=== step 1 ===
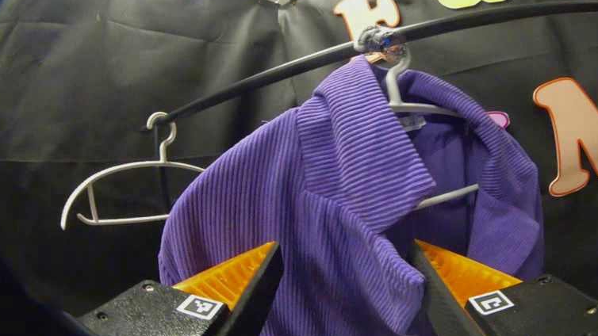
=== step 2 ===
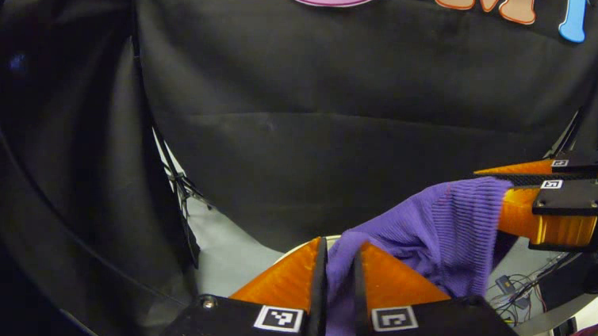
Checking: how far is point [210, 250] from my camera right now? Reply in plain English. The distance between the lens and point [210, 250] is 113.4 centimeters.
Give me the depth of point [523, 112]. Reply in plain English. From the lens, point [523, 112] is about 51.9 centimeters away.
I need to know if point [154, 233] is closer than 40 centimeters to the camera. nope
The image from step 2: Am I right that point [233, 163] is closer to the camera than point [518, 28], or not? nope
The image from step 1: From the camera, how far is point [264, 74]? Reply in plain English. The depth of point [264, 74] is 25.9 centimeters.
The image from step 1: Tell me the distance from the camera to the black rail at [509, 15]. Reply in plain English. As far as I can tell, the black rail at [509, 15] is 12.8 centimeters from the camera.
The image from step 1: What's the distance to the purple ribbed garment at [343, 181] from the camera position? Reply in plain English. Looking through the camera, the purple ribbed garment at [343, 181] is about 14.6 centimeters away.
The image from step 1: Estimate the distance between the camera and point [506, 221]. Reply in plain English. The camera sees point [506, 221] at a depth of 16.4 centimeters.
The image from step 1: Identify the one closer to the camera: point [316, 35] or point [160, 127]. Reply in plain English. Of point [316, 35] and point [160, 127], the shallower in depth is point [160, 127].
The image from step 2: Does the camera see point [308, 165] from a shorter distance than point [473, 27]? nope
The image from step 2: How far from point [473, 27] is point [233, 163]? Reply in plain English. Between point [233, 163] and point [473, 27], the distance is 76.6 centimeters.
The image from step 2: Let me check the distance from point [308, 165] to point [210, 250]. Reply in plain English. Taking depth into account, point [308, 165] and point [210, 250] are 77.8 centimeters apart.
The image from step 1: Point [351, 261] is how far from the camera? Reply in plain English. The camera sees point [351, 261] at a depth of 14.4 centimeters.
